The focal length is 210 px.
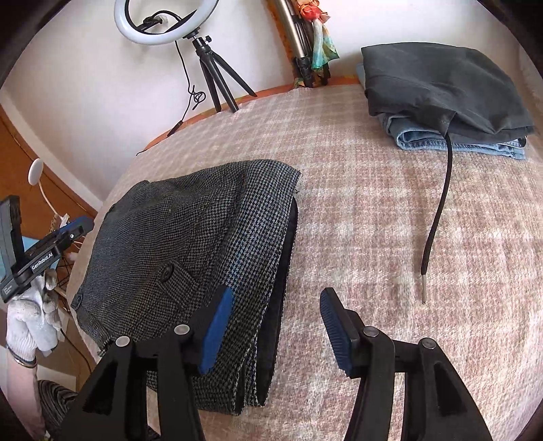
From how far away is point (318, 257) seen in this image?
156 mm

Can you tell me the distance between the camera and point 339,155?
0.673 ft

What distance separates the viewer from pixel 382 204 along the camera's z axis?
0.158 m

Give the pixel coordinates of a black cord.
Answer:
(438, 217)

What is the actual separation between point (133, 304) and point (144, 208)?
0.145m

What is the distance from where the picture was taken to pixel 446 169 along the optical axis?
0.486 ft

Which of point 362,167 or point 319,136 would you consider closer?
point 362,167

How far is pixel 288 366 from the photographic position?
4.74 inches

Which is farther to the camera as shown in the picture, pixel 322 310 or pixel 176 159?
pixel 176 159

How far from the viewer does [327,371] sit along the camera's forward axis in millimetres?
110

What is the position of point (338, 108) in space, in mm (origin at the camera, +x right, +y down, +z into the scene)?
(98, -192, 263)

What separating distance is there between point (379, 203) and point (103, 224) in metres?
0.456

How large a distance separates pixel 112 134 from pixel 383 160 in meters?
1.019

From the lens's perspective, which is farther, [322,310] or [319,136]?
[319,136]

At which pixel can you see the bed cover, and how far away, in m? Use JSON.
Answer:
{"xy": [373, 204], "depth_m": 0.161}

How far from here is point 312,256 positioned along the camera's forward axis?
0.518 ft

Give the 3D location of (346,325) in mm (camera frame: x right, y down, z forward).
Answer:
(31, 38, 79)

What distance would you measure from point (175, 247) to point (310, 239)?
0.415 feet

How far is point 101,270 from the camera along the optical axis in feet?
0.788
